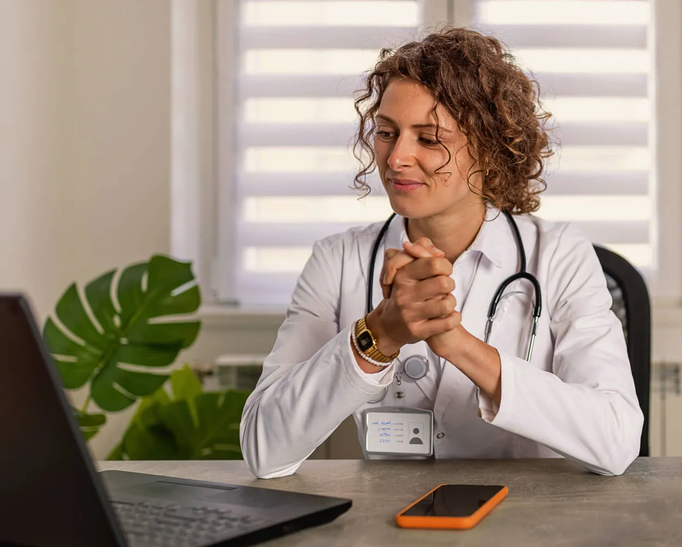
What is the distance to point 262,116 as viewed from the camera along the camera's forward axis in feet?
7.85

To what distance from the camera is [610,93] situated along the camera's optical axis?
2.29 metres

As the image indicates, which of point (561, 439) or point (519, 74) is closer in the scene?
point (561, 439)

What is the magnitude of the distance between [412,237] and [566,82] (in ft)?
3.81

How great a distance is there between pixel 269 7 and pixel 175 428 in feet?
4.53

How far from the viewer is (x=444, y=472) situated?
1036 mm

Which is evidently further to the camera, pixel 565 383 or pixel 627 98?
pixel 627 98

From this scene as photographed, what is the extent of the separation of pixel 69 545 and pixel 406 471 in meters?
0.59

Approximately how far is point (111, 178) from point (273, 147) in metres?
0.51

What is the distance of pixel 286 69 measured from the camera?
7.82 ft

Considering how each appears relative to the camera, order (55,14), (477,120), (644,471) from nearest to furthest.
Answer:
(644,471) → (477,120) → (55,14)

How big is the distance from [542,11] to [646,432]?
1.43 meters

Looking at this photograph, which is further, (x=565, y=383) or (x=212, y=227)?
(x=212, y=227)

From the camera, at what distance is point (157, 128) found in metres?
2.21

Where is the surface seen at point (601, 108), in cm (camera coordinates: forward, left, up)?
(232, -83, 53)

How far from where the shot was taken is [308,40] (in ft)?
7.66

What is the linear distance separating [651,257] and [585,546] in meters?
1.83

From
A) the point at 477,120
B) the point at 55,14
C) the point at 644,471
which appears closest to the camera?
the point at 644,471

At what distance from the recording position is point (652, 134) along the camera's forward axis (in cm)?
231

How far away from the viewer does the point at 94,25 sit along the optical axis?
2.23 metres

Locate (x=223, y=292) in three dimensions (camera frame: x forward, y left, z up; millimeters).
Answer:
(2385, 387, -62)

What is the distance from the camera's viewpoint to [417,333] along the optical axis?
39.4 inches

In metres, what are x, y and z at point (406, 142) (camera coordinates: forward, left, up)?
(1.26, -0.11, 0.23)
